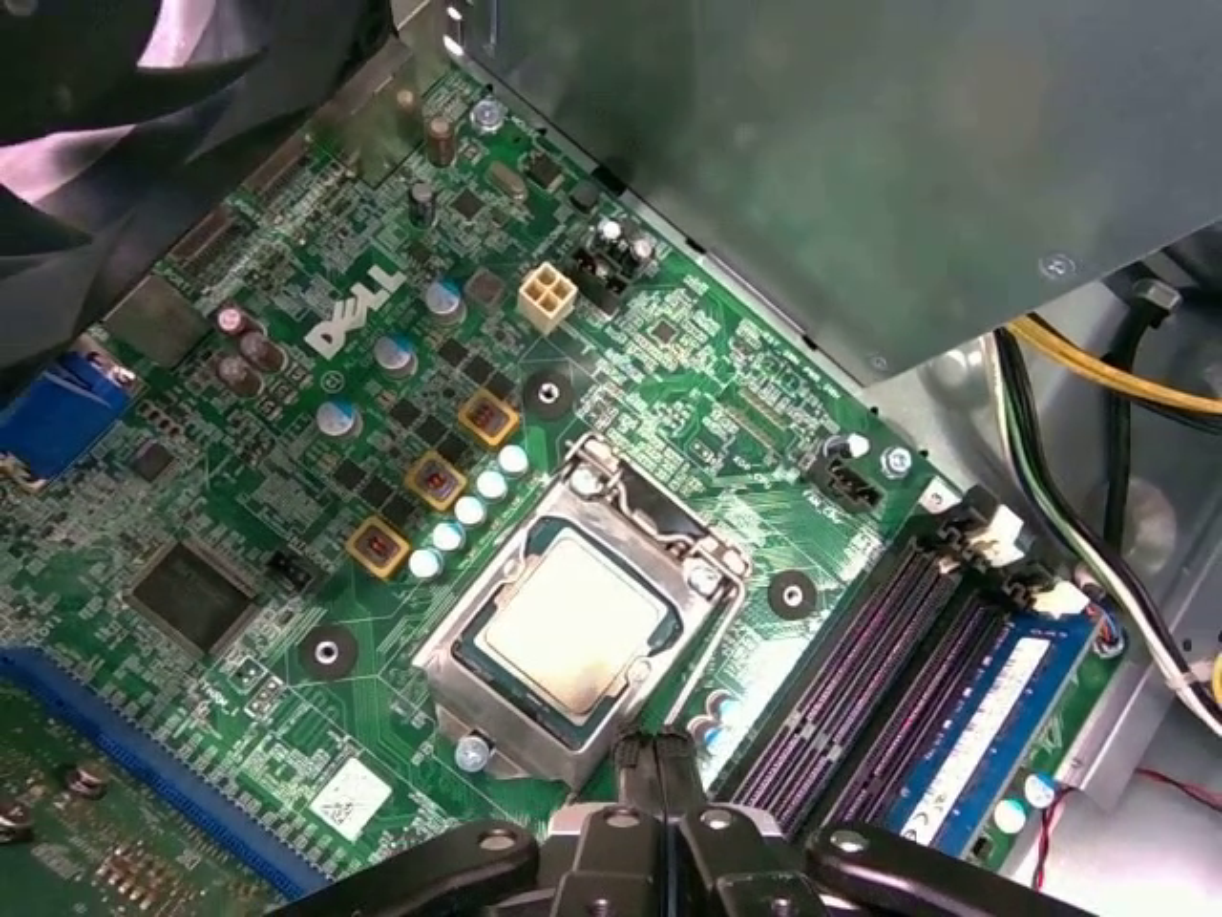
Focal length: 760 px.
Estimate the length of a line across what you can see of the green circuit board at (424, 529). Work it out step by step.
Physical size ~ 13.3 cm
Endpoints: (222, 787), (597, 309)
Apparent size = sqrt((597 - 222)**2 + (787 - 309)**2) = 608 px
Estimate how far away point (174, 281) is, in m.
0.168
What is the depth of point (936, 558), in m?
0.181
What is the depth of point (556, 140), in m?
0.195
